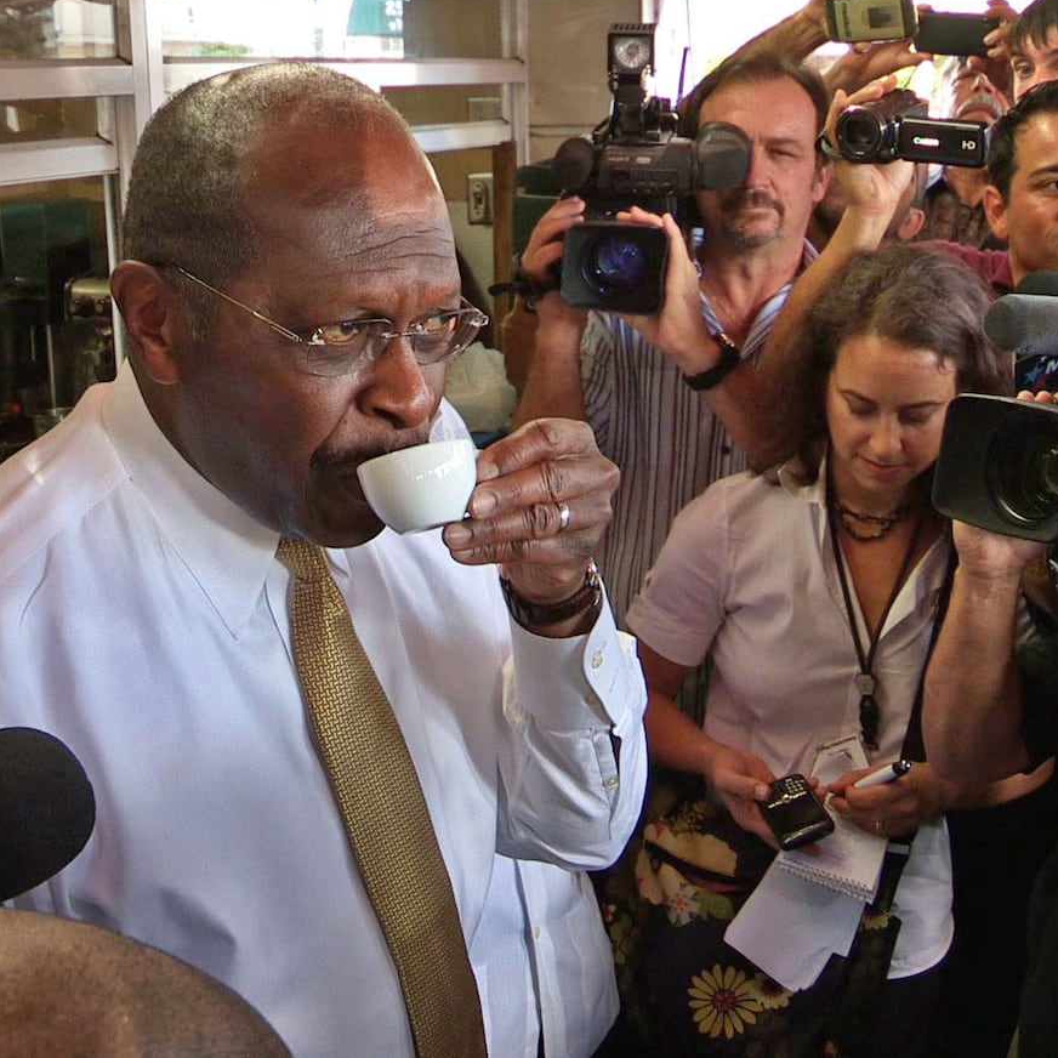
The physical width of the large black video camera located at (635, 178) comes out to 19 centimetres.
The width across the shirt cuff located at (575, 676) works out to 8 centimetres.
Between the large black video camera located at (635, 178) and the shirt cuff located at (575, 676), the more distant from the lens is the large black video camera.
